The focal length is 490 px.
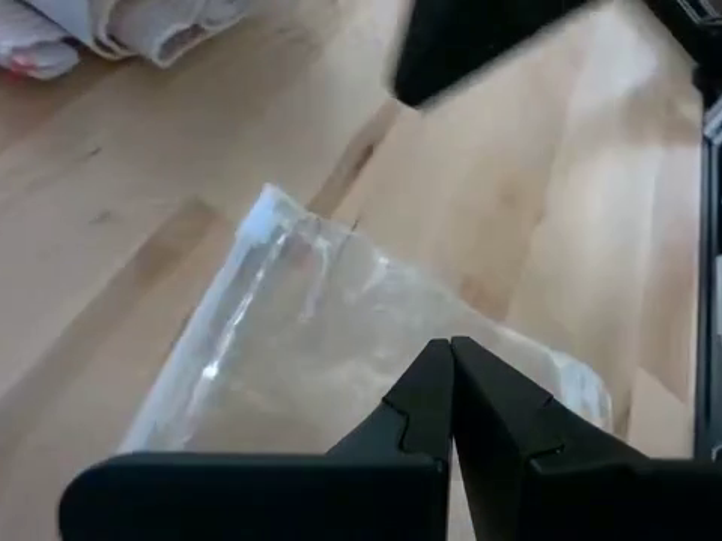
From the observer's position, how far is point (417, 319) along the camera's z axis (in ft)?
0.634

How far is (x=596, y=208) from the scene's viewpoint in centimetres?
28.4

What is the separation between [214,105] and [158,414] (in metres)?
0.110

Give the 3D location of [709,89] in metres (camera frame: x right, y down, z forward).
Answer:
(0.328, -0.171, 0.431)

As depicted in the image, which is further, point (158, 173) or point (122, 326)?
point (158, 173)

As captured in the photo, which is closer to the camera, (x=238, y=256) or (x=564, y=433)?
(x=564, y=433)

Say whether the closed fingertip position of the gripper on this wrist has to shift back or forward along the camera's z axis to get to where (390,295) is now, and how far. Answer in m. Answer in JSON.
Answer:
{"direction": "forward", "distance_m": 0.083}

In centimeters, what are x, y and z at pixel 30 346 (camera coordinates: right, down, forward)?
(-8.5, 2.0, 13.2)

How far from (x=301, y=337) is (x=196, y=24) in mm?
122

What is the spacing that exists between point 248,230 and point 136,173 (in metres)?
0.039

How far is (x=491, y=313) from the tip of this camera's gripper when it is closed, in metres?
0.112

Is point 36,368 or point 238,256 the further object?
point 238,256

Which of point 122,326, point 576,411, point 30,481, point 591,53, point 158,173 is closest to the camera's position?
point 30,481

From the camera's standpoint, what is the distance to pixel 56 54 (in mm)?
155

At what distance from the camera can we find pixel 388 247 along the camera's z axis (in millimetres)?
199

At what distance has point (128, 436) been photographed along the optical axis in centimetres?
13.5

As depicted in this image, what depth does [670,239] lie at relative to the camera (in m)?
0.314

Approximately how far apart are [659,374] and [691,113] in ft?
0.927

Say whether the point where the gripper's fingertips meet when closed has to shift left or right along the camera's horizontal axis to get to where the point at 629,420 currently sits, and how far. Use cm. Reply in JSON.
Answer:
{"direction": "right", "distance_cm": 11.5}

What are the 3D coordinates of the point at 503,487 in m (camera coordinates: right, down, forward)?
(0.020, 0.030, 0.066)

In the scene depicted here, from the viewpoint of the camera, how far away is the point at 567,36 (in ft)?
1.135

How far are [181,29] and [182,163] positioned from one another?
0.149ft

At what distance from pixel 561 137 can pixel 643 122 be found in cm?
11.7

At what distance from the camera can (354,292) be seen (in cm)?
18.4

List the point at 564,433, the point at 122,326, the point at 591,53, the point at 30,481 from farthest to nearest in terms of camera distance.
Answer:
the point at 591,53 → the point at 122,326 → the point at 30,481 → the point at 564,433

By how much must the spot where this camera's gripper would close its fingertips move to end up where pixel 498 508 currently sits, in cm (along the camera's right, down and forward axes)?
(0.1, 1.5, -3.9)

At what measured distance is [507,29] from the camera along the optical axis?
4.64 inches
